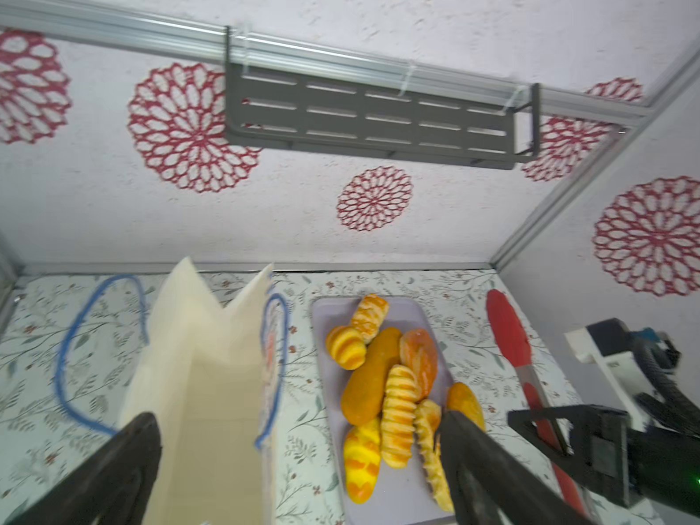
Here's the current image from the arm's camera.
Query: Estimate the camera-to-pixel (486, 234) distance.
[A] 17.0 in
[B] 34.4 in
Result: [B] 34.4 in
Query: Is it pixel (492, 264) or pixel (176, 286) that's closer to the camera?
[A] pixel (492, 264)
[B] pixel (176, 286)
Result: [B] pixel (176, 286)
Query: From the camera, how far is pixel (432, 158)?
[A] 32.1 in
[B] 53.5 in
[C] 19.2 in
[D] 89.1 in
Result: [C] 19.2 in
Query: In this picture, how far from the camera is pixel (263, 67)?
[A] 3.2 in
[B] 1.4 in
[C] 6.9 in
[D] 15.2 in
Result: [D] 15.2 in
